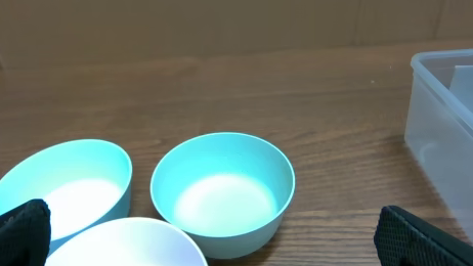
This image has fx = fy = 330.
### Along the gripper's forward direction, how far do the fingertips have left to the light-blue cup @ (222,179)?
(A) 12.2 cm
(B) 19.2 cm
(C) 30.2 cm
(B) 19.2 cm

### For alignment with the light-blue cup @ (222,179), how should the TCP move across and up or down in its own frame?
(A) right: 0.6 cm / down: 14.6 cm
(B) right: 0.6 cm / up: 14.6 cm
(A) right: 0.6 cm / down: 14.6 cm

